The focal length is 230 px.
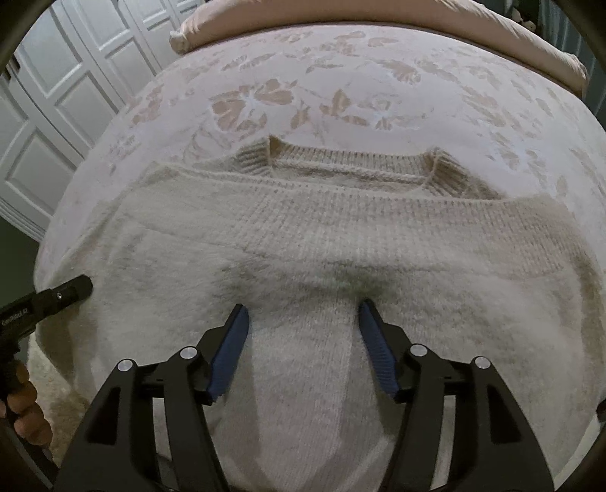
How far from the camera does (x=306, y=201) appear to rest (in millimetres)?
158

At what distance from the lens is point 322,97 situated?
0.864ft

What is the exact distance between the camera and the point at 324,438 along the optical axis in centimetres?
8.3

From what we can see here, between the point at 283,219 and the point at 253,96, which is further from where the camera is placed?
the point at 253,96

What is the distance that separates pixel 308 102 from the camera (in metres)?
0.262

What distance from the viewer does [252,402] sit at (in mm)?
96

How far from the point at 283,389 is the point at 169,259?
0.386 feet

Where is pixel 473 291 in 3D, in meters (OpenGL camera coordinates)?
(0.098, -0.026, -0.105)

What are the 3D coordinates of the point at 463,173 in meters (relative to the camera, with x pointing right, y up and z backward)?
(0.122, 0.055, -0.138)

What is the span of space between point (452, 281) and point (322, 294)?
0.075 meters

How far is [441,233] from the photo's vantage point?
130 mm

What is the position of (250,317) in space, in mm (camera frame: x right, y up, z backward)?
(-29, -39, -121)

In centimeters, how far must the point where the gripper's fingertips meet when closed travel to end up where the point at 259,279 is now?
3.1

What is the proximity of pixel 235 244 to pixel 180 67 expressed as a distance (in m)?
0.710

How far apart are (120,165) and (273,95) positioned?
286mm

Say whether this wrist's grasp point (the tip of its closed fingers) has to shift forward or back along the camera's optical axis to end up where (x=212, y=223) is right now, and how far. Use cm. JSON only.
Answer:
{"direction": "forward", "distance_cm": 2.9}

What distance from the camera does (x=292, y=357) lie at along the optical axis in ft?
0.352

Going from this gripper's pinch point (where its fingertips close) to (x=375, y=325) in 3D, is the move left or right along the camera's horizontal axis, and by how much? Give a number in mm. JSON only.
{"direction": "right", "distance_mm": 30}

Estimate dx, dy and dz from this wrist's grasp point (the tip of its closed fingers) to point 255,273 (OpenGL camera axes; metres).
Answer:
(-0.029, 0.021, -0.003)

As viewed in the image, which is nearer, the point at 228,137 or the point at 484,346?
the point at 484,346

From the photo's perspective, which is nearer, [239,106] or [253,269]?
[253,269]

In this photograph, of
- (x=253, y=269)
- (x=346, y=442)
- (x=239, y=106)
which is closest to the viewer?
(x=346, y=442)

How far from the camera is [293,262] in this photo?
5.11 inches

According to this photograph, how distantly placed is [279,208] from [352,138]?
0.127m

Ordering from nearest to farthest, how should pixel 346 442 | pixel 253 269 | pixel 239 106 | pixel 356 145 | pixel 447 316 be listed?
1. pixel 346 442
2. pixel 447 316
3. pixel 253 269
4. pixel 356 145
5. pixel 239 106

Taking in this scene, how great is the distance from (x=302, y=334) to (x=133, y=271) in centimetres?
14.4

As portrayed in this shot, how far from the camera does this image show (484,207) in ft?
0.419
